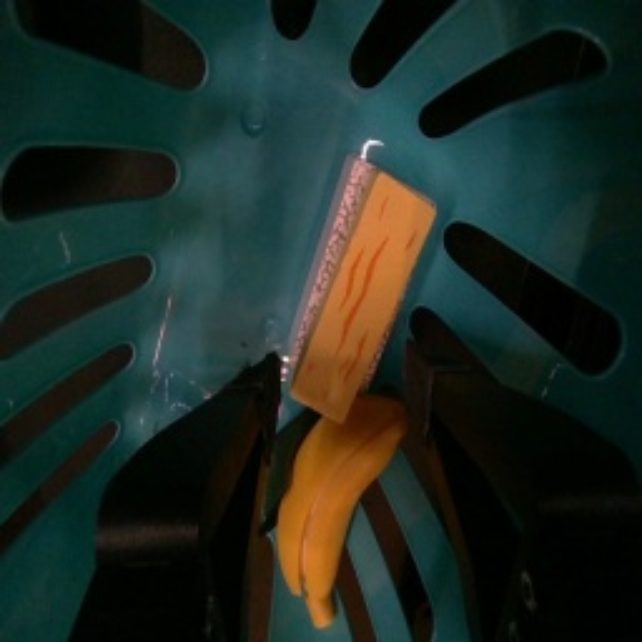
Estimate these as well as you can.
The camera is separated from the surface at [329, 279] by 0.145 m.
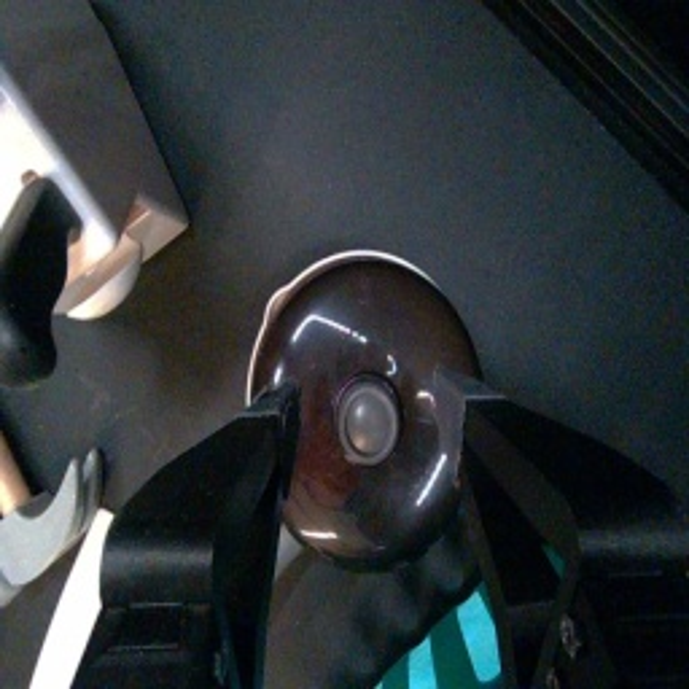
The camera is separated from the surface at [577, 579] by 0.074 m.
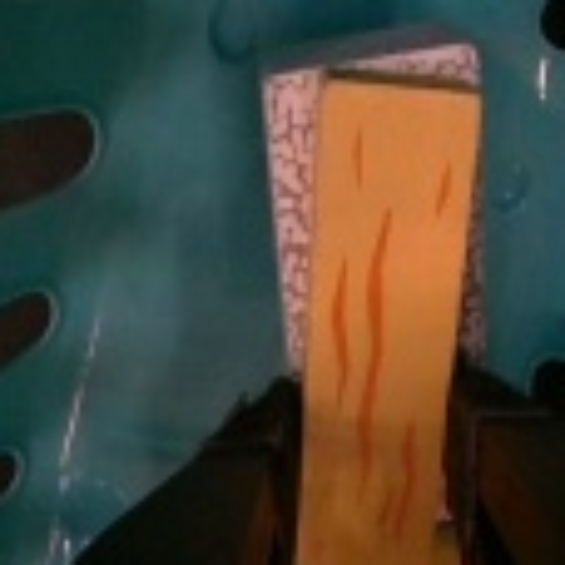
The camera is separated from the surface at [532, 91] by 0.162 m.
